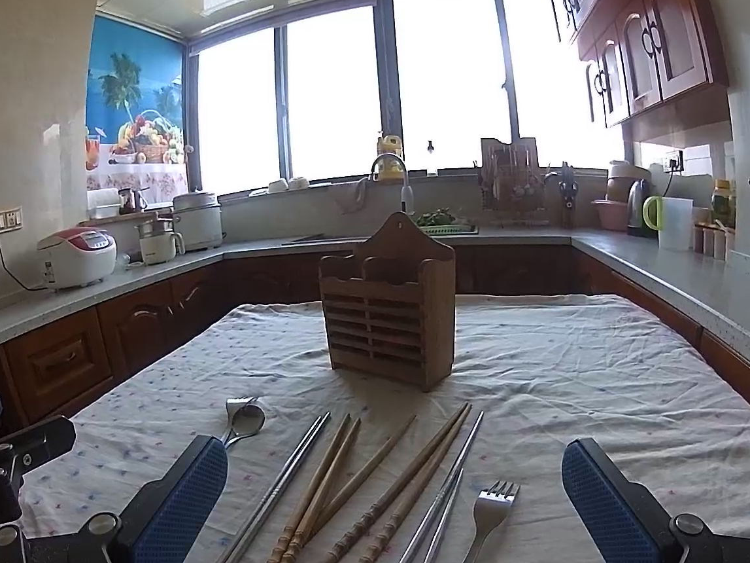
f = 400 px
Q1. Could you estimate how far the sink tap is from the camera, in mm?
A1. Its depth is about 1822 millimetres.

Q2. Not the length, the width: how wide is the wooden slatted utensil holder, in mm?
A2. About 157 millimetres, judging by the image.

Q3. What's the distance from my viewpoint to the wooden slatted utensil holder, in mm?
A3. I'd estimate 428 millimetres.

